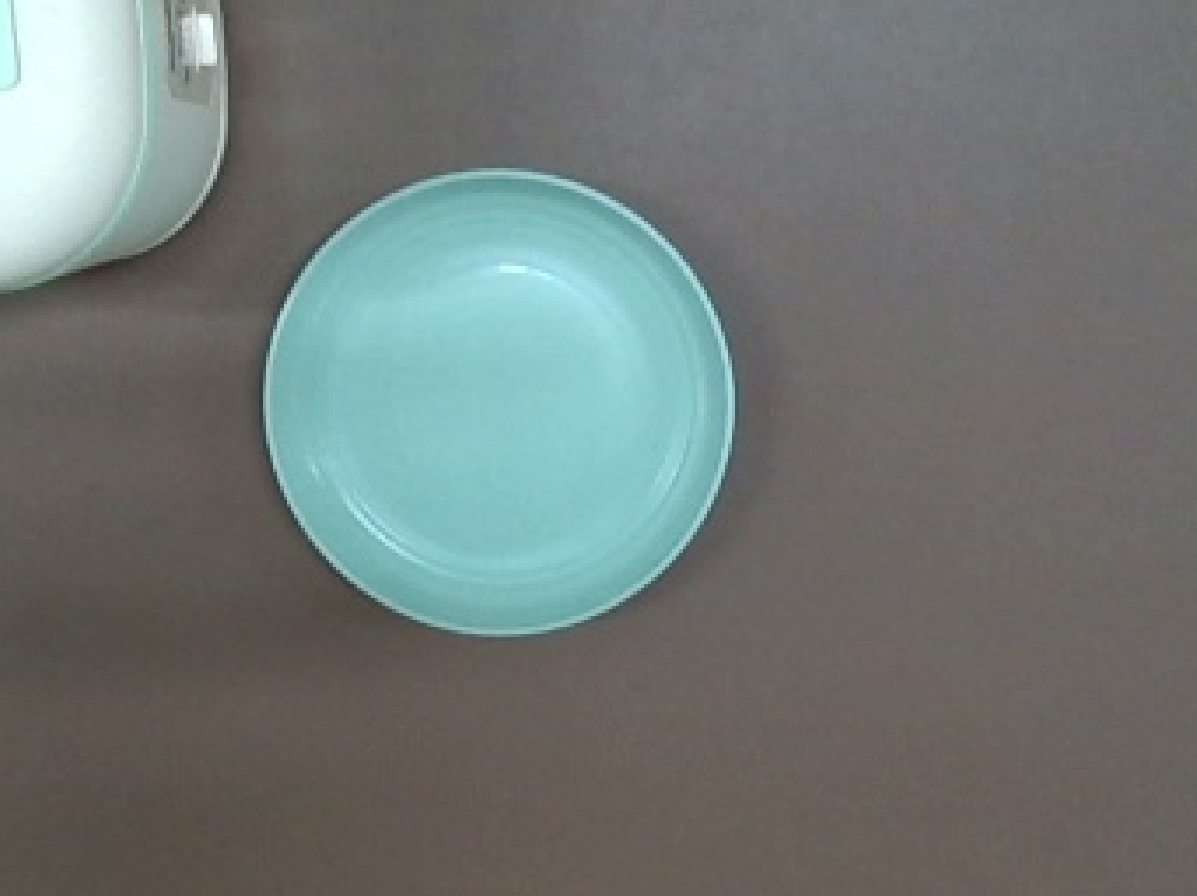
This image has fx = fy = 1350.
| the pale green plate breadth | 0.199 metres |
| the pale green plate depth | 0.581 metres |
